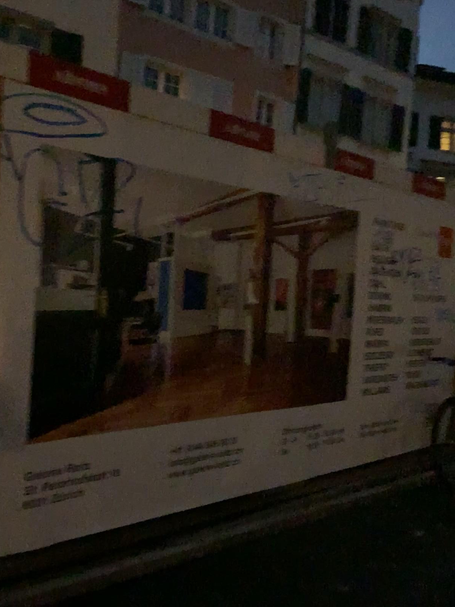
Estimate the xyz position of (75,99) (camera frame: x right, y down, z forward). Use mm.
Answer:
(-681, -914, 2683)

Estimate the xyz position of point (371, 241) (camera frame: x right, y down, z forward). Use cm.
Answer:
(99, -43, 419)

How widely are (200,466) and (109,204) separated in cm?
149

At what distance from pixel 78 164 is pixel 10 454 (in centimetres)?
130

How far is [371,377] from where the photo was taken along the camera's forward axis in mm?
4362

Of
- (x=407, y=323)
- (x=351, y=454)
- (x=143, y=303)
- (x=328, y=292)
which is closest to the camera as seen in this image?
(x=143, y=303)

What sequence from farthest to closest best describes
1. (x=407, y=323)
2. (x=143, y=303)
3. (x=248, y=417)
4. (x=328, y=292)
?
1. (x=407, y=323)
2. (x=328, y=292)
3. (x=248, y=417)
4. (x=143, y=303)

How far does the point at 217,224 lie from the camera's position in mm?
3324

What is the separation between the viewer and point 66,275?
2.70m

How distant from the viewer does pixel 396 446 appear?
186 inches

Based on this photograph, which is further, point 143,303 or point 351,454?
point 351,454

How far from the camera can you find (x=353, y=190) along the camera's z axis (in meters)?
3.97

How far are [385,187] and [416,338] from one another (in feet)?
4.10

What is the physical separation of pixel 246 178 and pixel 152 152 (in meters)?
0.63

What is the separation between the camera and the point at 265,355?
361 centimetres

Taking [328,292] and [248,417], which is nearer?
[248,417]

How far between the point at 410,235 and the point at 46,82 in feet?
9.61

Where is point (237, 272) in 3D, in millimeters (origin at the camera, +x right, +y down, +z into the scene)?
(55, -173, 3392)

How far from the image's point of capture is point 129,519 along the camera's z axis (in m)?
2.96

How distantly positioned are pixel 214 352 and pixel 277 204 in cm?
97

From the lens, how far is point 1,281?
247cm

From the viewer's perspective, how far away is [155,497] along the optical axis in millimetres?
3076
